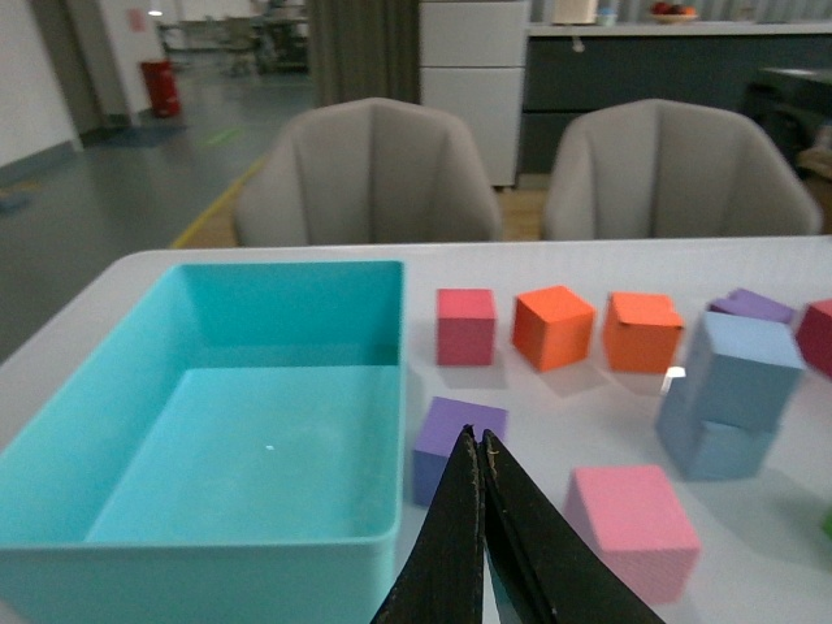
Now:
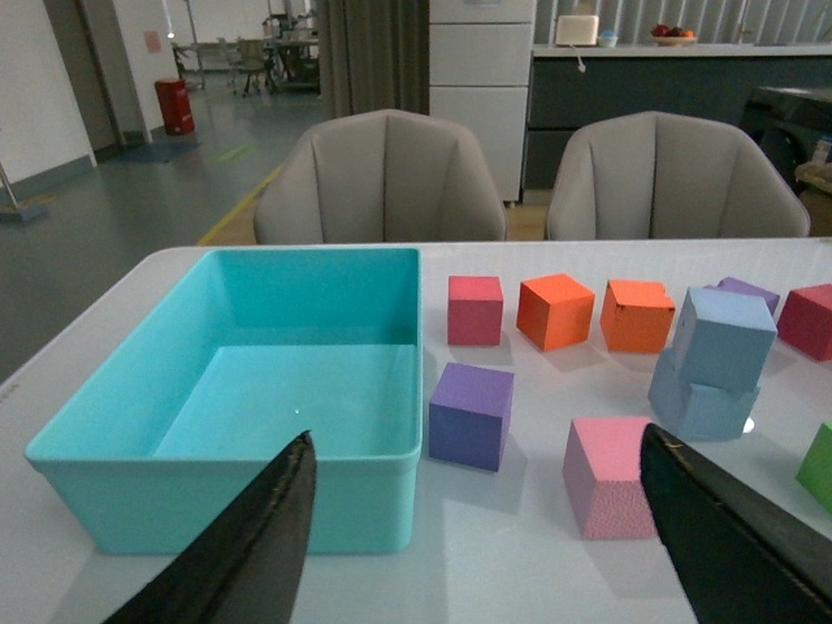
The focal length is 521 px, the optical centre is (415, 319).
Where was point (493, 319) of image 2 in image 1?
[485, 337]
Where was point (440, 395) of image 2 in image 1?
[425, 439]
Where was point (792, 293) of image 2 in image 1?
[810, 307]
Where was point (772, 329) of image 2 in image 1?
[795, 362]
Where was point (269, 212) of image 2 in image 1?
[249, 210]
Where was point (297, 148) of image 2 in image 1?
[278, 141]
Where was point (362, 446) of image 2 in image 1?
[339, 490]
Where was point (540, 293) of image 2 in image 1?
[536, 310]
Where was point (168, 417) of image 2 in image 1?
[125, 458]
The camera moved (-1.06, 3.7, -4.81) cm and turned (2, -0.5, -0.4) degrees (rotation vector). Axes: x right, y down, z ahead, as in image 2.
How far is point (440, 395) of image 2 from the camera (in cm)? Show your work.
Same point in image 1: (425, 439)
Lens distortion: small
With the camera's turn undone = (425, 439) rotated by (-2, 0.5, 0.4) degrees = (429, 458)
Shift in y = 458 - 395 = 63 px
Pixels from centre = 458 - 319 = 139 px
Depth = (focal length · move down - pixels from centre · move ahead) / shift = (521 · 3.7 - 139 · (-4.81)) / 63 = (1927.7 - (-668.59)) / 63 = 2596.29 / 63 = 41.2 cm
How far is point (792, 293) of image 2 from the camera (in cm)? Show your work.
Same point in image 1: (810, 307)
Lens distortion: small
With the camera's turn undone = (810, 307) rotated by (-2, 0.5, 0.4) degrees = (817, 328)
Shift in y = 328 - 293 = 35 px
Pixels from centre = 328 - 319 = 9 px
Depth = (focal length · move down - pixels from centre · move ahead) / shift = (521 · 3.7 - 9 · (-4.81)) / 35 = (1927.7 - (-43.29)) / 35 = 1970.99 / 35 = 56.3 cm
